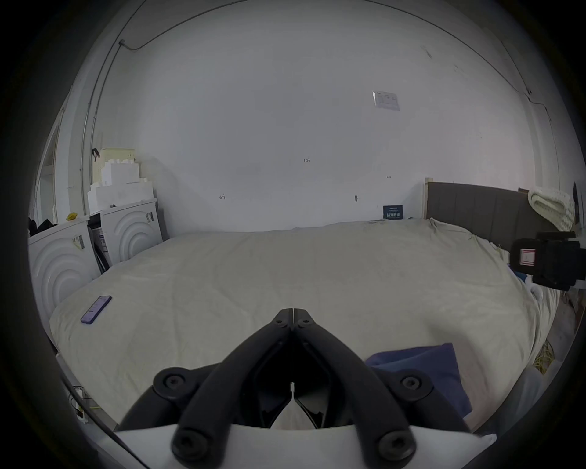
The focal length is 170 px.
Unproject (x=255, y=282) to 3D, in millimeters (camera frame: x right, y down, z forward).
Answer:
(-119, 147, 515)

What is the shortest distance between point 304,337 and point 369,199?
4.146 feet

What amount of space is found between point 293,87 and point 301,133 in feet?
1.273

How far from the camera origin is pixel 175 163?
1.139m

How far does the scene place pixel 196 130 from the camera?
3.488 feet

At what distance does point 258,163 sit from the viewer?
1136 mm

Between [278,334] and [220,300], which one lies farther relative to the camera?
[220,300]

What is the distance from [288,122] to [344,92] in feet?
1.628

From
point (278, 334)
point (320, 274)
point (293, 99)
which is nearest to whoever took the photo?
point (278, 334)

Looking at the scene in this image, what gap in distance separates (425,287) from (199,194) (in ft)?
4.810

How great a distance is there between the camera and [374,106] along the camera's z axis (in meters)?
0.967

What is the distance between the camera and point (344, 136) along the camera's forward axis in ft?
3.463

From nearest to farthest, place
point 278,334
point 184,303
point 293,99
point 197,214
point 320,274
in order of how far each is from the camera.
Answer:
point 278,334 → point 184,303 → point 320,274 → point 293,99 → point 197,214

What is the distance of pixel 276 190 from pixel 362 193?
620 mm

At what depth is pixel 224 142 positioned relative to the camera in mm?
1093

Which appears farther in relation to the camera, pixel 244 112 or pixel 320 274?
pixel 244 112

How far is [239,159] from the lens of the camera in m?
1.128

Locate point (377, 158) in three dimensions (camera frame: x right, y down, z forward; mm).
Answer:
(608, -557, 1086)

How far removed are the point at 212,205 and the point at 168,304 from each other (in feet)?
3.200

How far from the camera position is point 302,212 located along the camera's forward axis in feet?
3.993

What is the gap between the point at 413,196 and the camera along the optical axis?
114.0cm

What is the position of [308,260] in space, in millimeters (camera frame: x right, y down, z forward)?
(56, 96, 637)
